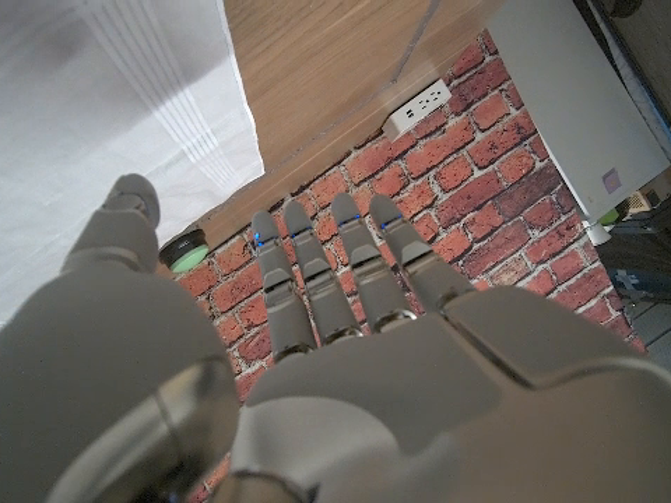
How far apart, point to point, are point (88,71) and point (571,252)? Answer in centimetres. Number only.
Answer:
102.4
How far apart, point to point, are the green button located at (188,254) and the handkerchief located at (24,154)? Answer in centimetres. Number only.
Answer:
35.0
How far apart, point to point, are point (2,273) and point (552,30)? Answer in centimetres. Number only.
Answer:
204.0
How far apart, point to point, are point (326,146) and point (253,243)? Answer in centimetres. Number only.
Answer:
29.9
